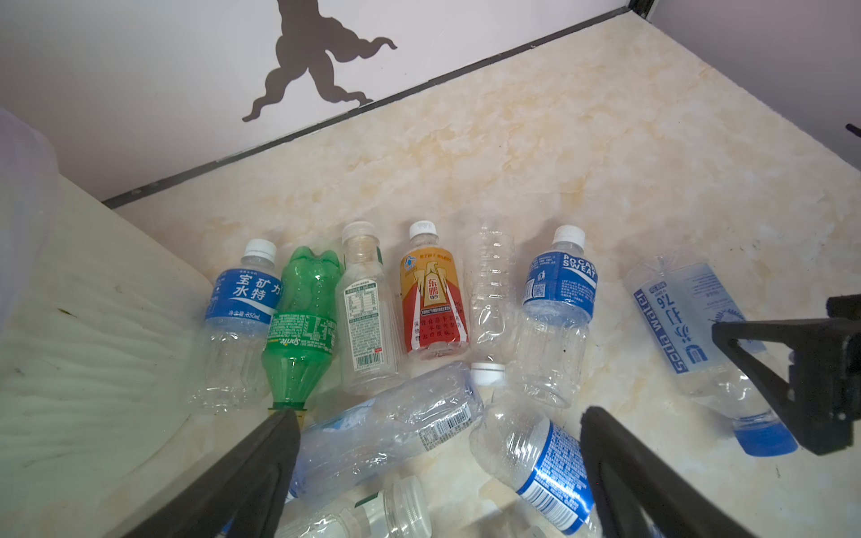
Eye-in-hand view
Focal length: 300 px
Compared with the green bottle, the jaws are further to the right in the image.
to line up with the gripper, the blue label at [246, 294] should go in the frame to the right.
